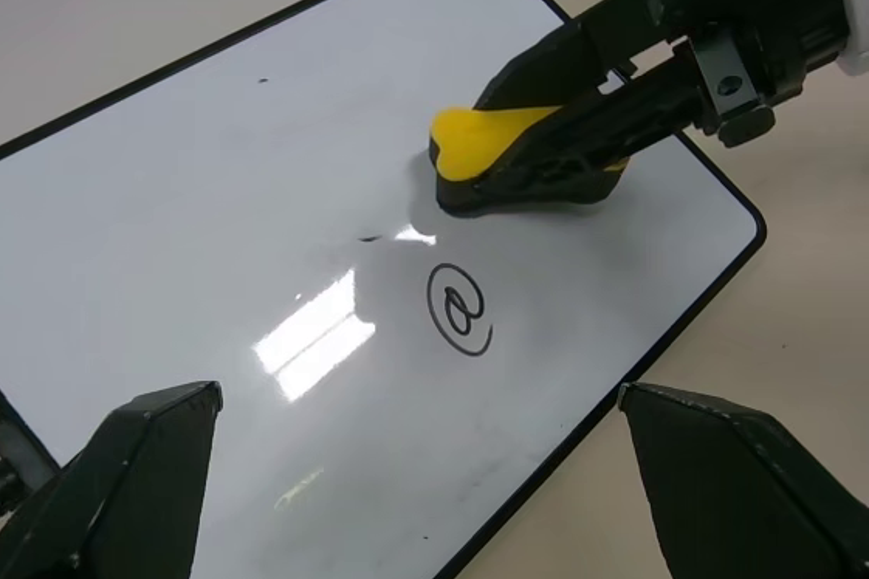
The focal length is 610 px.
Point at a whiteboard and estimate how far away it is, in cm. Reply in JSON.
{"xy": [237, 228], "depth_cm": 20.5}
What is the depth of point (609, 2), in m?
0.194
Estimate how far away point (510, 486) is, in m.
0.195
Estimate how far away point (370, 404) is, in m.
0.195
